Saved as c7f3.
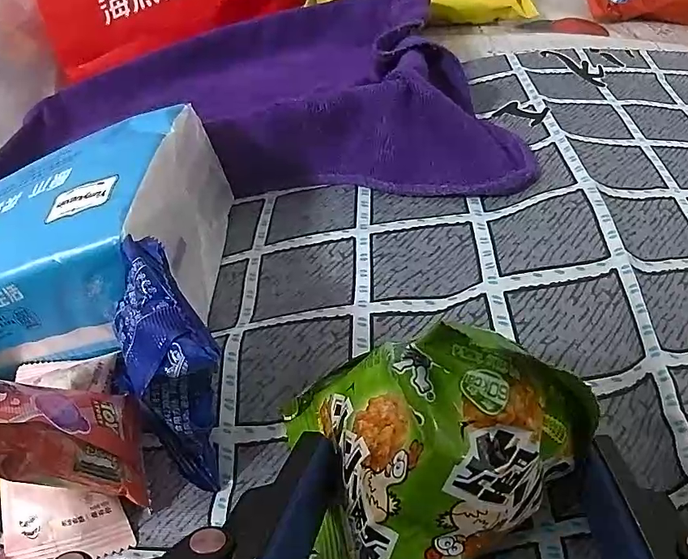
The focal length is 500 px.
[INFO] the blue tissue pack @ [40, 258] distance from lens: 13.6 centimeters.
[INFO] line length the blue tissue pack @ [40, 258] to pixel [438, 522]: 13.4 centimeters.
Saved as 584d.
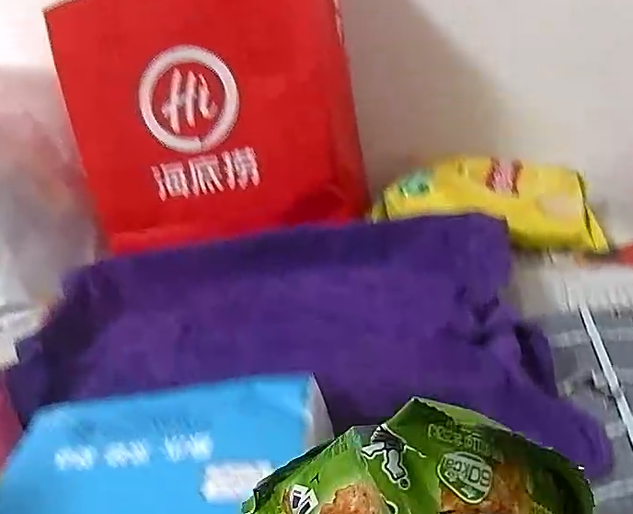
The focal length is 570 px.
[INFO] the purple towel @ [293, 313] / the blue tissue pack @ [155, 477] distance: 20.3 centimeters.
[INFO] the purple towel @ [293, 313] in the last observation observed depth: 39.6 centimeters.
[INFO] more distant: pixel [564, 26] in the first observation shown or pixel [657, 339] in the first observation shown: Pixel [564, 26] in the first observation shown.
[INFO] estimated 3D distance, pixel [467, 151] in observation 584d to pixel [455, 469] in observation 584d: 47.8 centimeters.
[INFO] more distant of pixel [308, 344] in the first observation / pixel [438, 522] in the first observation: Pixel [308, 344] in the first observation.
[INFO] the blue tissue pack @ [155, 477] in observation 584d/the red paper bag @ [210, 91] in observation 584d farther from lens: The red paper bag.
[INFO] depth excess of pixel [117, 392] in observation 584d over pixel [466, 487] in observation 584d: 27.2 centimeters.
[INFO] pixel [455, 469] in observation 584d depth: 8.7 centimeters.
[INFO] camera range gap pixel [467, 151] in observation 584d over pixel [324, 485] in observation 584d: 43.3 centimeters.
